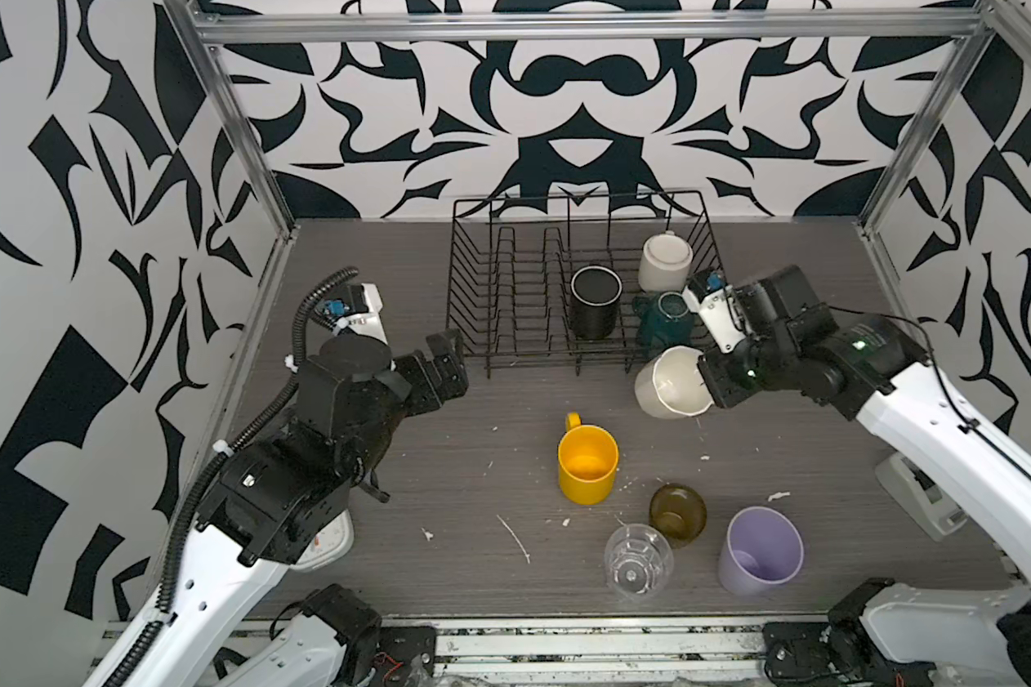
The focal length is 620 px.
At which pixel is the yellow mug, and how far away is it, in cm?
(589, 454), 89.7 cm
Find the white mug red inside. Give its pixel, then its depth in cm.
(665, 259), 104.3 cm
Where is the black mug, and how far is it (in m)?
(594, 310), 0.977 m
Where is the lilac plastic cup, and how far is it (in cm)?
(762, 550), 81.4 cm
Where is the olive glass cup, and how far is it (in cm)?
(680, 514), 85.6 cm
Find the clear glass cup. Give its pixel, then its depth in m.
(639, 563), 0.823 m
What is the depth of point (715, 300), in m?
0.69
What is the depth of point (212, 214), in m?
1.04
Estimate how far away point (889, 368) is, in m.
0.50
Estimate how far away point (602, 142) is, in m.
1.15
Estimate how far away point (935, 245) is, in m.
1.08
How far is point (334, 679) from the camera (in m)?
0.64
